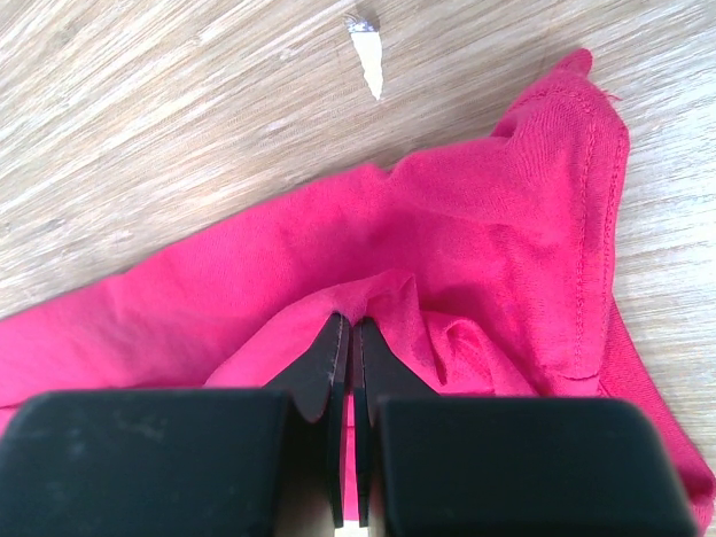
pixel (x=645, y=406) depth estimate:
16.7 cm.
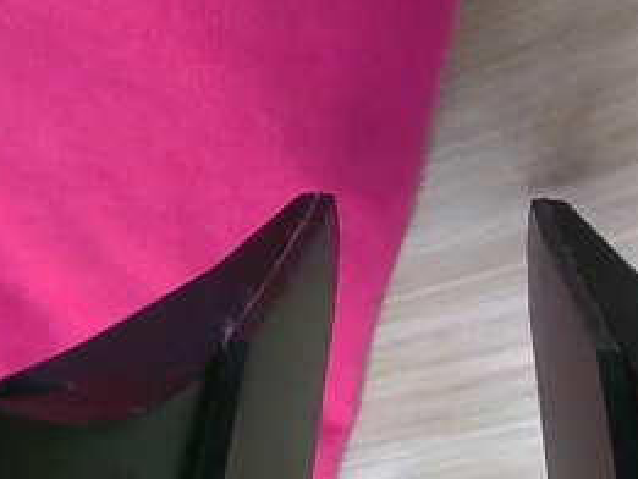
pixel (x=497, y=81) depth estimate:
14.4 cm.
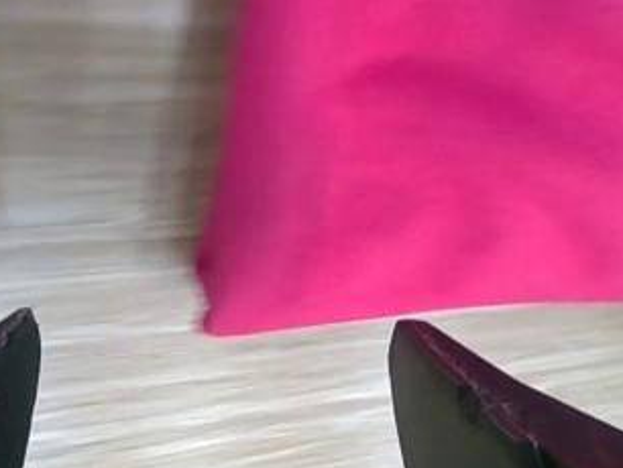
pixel (x=501, y=363) depth estimate:
26.5 cm.
